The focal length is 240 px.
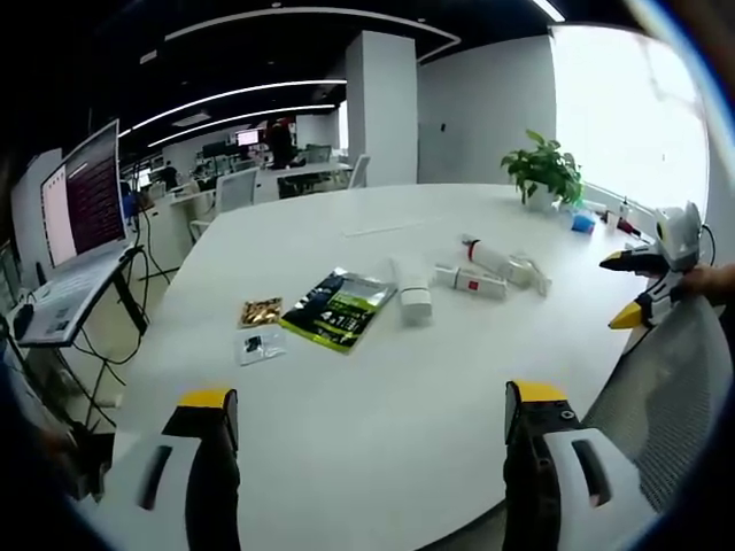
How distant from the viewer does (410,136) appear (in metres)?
2.796

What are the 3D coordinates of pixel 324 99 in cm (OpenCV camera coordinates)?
(-115.2, -424.5, 467.4)

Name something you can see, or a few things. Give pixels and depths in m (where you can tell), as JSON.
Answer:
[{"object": "white meeting table", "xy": [378, 379], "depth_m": 0.240}, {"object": "laptop", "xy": [80, 224]}]

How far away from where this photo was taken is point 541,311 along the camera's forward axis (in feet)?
1.025

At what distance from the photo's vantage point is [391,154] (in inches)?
112.34

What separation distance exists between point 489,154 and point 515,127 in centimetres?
52.9

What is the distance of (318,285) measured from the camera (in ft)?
1.284

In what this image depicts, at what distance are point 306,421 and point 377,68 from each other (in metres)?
3.363

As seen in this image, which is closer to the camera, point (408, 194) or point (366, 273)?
point (366, 273)

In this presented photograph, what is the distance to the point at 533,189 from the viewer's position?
2.678ft

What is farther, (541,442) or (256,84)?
(256,84)

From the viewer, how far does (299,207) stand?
2.851ft

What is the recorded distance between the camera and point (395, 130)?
8.870ft

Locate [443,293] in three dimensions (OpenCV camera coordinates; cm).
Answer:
(11.2, 2.9, 36.9)

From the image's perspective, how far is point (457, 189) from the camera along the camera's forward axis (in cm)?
110.7

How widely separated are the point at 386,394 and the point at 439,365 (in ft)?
0.227

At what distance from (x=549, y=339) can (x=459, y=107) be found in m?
3.531

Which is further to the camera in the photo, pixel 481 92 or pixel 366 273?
pixel 481 92
